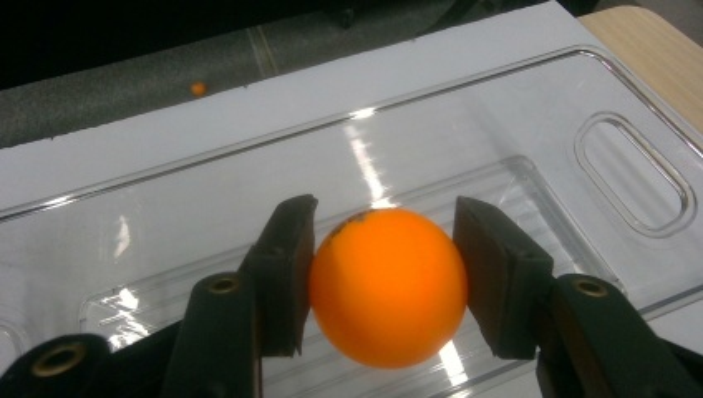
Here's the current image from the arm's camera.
Query: From this vantage point, how far off is pixel x=672, y=106? In cm, please.
Result: Pixel x=672, y=106 sits about 25.2 cm away.
Query: Does the camera see pixel x=262, y=226 from a shorter distance than pixel x=501, y=53?
Result: Yes.
Query: Tell me the distance between the camera and pixel x=360, y=33. In cm, please.
Result: Roughly 124.6 cm from the viewpoint.
